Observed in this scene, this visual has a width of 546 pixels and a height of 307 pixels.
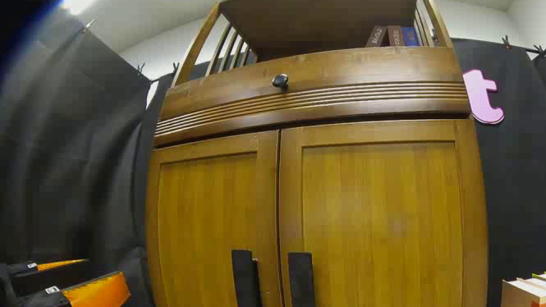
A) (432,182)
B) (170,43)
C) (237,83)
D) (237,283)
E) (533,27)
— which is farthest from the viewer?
(170,43)

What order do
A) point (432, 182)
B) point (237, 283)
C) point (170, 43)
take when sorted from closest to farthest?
point (432, 182), point (237, 283), point (170, 43)

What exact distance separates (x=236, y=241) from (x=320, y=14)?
76.8cm

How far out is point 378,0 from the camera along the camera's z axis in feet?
2.058

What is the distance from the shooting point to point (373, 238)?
300 millimetres

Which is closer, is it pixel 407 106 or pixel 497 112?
pixel 407 106

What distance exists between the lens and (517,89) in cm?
72.7

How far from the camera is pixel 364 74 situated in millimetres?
386

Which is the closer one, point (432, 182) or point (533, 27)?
point (432, 182)

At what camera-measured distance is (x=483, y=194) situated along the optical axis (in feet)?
0.816

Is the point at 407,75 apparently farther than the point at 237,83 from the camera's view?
No

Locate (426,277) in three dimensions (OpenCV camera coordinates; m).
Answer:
(0.185, 0.177, 0.253)

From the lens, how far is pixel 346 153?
1.150 feet

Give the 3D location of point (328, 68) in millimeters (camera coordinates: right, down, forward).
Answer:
(82, -163, 417)

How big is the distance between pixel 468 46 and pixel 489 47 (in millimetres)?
120

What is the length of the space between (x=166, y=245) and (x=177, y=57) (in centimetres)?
152.6

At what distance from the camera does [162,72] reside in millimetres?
1515

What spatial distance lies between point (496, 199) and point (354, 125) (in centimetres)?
71.8

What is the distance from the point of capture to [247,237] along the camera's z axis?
1.239 ft

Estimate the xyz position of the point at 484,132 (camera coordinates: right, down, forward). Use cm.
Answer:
(74.8, -12.5, 73.7)

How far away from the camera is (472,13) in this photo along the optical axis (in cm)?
106.6

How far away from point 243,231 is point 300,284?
0.424 ft

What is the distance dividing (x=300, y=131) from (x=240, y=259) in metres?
0.221
